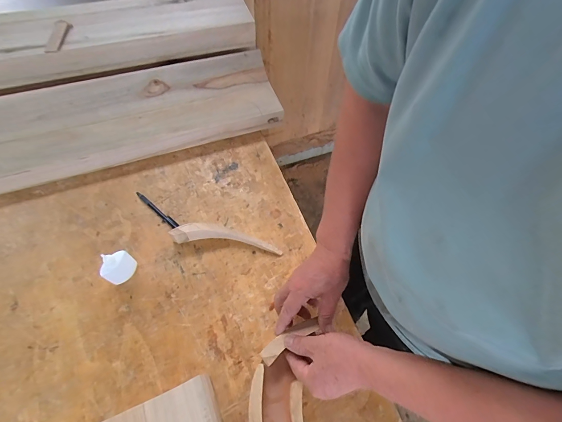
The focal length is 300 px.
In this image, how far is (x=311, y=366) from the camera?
401 millimetres

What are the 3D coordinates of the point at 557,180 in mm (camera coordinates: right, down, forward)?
(148, -16, 161)

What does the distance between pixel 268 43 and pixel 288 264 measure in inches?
39.89

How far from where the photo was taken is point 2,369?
18.23 inches

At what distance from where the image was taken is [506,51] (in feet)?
0.529

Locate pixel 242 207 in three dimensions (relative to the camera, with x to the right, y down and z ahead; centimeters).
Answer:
(-8.0, -0.8, 61.8)

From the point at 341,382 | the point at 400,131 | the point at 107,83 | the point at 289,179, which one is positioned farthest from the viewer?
the point at 289,179

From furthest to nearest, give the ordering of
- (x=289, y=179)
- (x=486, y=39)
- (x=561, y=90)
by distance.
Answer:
(x=289, y=179)
(x=486, y=39)
(x=561, y=90)

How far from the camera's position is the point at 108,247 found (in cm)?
55.9

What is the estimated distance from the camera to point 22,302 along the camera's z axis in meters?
0.509

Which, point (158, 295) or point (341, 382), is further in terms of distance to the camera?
point (158, 295)

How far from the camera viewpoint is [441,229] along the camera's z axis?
0.244 metres

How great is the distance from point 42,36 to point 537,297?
0.952 meters

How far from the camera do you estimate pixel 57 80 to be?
2.233ft

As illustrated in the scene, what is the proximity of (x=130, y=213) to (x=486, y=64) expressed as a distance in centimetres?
60.3

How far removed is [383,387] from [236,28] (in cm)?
77.2

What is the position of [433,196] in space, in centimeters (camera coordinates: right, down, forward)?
(12.2, -1.1, 24.0)

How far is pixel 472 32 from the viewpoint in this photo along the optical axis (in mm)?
174

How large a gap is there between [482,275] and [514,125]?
0.111m

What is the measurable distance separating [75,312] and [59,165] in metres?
0.297

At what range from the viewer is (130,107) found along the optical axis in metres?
0.677

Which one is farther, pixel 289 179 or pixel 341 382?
pixel 289 179
